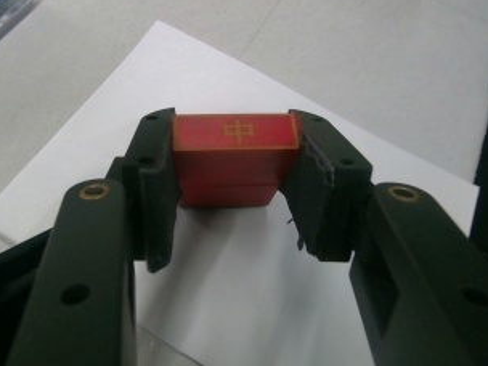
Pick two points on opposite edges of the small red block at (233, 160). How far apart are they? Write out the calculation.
Real size ≈ 3.0 cm
Opposite edges: (175, 160), (294, 160)
Size in the image = 294 - 175 = 119 px
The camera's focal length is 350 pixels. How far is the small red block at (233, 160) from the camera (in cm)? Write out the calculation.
Depth = focal length · real size / size in the image = 350 · 3.0 / 119 = 8.8 cm
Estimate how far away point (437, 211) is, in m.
0.07
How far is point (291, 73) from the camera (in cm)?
15.2
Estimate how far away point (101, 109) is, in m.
0.14
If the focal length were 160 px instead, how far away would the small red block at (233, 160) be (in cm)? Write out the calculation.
Depth = focal length · real size / size in the image = 160 · 3.0 / 119 = 4.0 cm
